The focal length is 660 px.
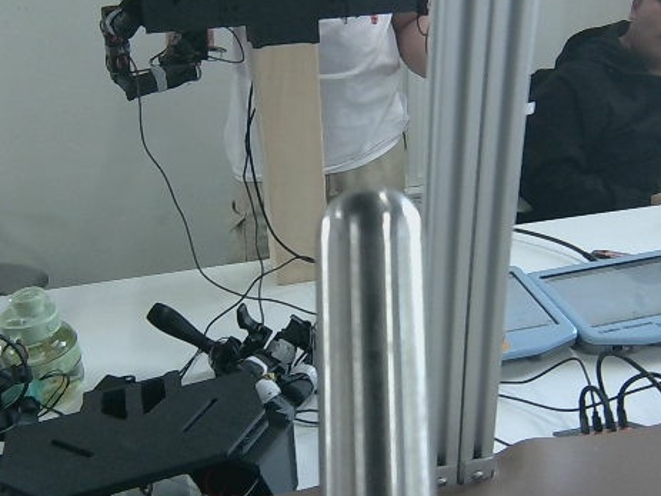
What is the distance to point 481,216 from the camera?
18.58 inches

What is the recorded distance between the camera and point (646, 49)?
157.7cm

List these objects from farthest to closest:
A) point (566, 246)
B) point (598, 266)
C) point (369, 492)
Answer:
point (566, 246) > point (598, 266) > point (369, 492)

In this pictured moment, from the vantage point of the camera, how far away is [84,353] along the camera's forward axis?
101.2 centimetres

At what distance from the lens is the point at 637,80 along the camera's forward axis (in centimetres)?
161.4

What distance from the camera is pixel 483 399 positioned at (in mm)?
535

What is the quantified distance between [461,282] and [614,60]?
4.515ft

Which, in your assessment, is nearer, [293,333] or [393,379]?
[393,379]

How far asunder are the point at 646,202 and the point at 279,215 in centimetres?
100.9

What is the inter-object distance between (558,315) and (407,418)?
0.932 m

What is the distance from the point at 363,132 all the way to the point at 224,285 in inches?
25.17

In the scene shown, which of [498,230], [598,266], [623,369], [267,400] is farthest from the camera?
[598,266]

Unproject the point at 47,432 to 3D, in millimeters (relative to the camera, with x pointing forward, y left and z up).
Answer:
(657, 280, -183)

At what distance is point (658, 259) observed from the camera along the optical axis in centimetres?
110.9

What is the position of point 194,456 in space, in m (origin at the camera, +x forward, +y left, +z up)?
(0.610, 0.125, -0.192)

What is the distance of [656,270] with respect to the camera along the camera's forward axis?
3.534ft

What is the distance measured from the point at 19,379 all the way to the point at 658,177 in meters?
1.481

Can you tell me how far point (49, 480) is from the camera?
59.5 cm

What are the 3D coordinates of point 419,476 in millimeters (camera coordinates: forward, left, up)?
(93, -12, -32)

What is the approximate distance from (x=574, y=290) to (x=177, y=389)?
0.644m

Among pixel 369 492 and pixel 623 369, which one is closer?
pixel 369 492

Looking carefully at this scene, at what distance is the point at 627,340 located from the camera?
0.901 meters
